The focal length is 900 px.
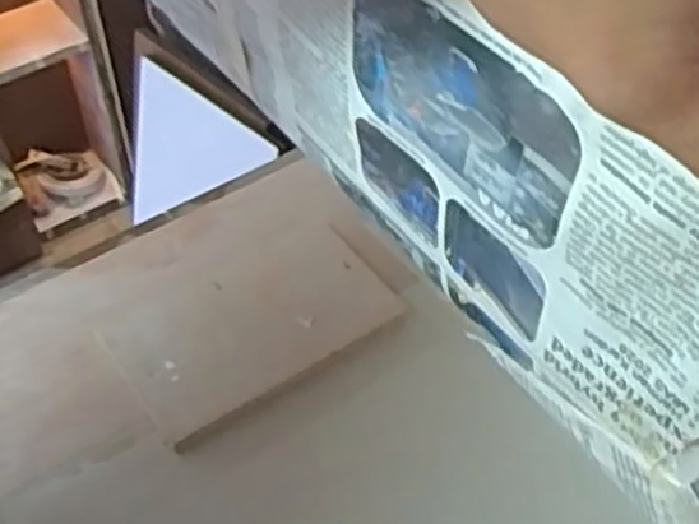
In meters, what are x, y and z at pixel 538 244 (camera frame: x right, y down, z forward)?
(0.066, -0.006, 0.315)

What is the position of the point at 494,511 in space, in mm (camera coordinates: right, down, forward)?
(115, 199, 708)

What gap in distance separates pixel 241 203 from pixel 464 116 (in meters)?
0.676

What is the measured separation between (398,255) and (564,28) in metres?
0.701

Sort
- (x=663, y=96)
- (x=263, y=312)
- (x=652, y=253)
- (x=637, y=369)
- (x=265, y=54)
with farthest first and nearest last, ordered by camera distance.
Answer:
(x=263, y=312) > (x=265, y=54) > (x=637, y=369) > (x=652, y=253) > (x=663, y=96)

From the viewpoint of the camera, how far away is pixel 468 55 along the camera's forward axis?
0.991ft

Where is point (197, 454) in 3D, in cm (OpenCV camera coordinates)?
(-13.1, 16.6, 76.6)

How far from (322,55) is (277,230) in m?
0.554

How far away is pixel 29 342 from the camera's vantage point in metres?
0.842

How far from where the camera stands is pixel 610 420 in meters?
0.335

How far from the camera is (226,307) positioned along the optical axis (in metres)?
0.871

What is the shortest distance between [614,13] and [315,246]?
2.384 ft

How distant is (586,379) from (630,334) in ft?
0.142

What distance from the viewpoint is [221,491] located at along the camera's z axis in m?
0.742

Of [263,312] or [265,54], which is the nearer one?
[265,54]

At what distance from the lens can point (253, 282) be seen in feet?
2.923

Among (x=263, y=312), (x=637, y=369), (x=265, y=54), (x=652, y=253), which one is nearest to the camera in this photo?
(x=652, y=253)

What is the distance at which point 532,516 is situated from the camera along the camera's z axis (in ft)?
2.303

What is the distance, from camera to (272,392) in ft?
2.652

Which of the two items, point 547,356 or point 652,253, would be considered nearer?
point 652,253

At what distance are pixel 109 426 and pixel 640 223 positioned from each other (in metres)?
0.619

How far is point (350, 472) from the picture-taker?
29.28 inches

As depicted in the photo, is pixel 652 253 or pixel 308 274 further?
pixel 308 274
